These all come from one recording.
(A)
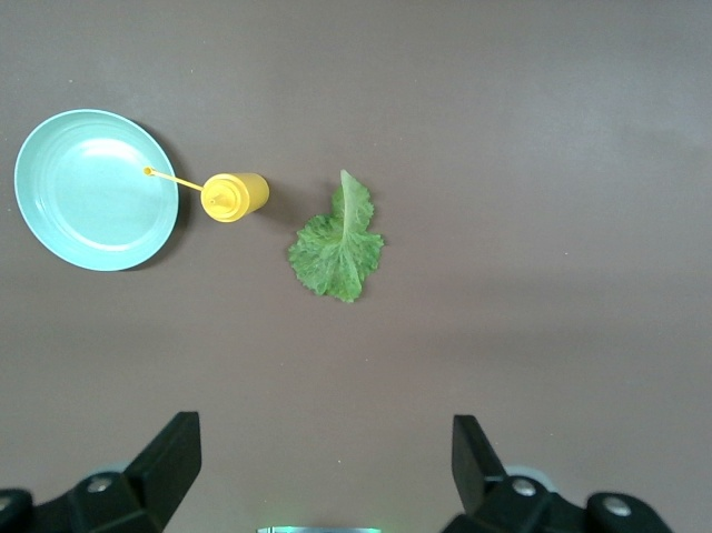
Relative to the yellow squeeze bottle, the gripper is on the right.
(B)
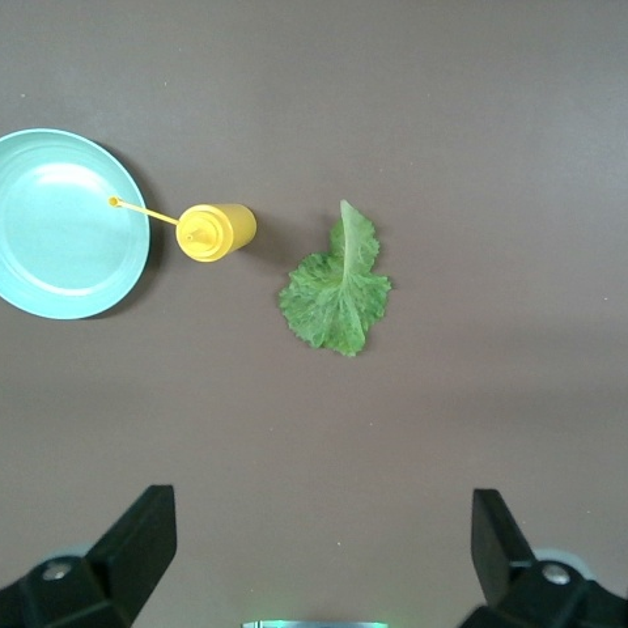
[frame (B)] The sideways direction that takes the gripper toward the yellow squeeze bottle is left.
